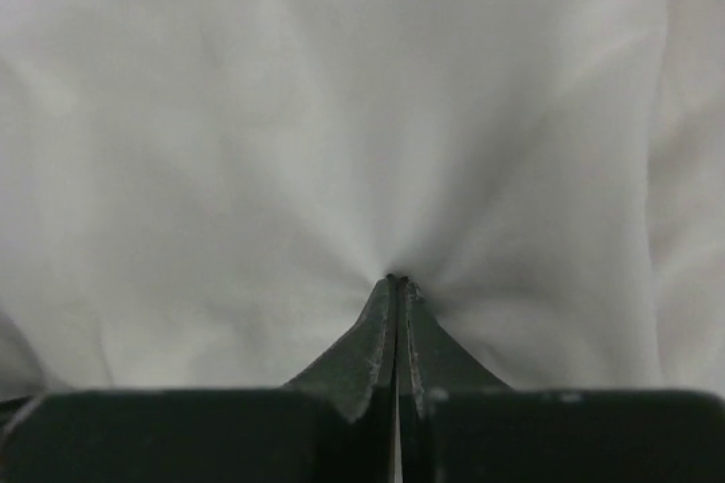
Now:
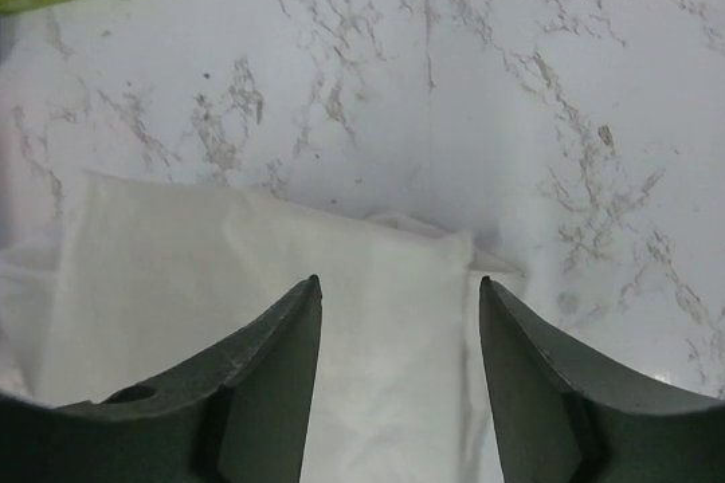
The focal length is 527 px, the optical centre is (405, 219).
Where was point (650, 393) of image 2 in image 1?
on the gripper
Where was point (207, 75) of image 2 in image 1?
out of view
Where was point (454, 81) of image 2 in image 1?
out of view
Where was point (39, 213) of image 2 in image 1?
out of view
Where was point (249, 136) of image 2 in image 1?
out of view
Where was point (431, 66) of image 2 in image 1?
out of view
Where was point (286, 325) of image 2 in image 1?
on the gripper
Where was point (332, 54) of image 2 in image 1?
out of view
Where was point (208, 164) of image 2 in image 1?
out of view
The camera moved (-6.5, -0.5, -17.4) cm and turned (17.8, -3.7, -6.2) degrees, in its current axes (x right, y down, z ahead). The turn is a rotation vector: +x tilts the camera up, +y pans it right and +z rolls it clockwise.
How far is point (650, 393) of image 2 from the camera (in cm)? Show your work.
Match in image 1: it moves with the camera, so can't triangulate
Depth by eye ≈ 7.3 cm
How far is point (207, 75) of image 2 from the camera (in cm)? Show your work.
Match in image 1: out of view, so can't triangulate
Depth by eye ≈ 42.3 cm
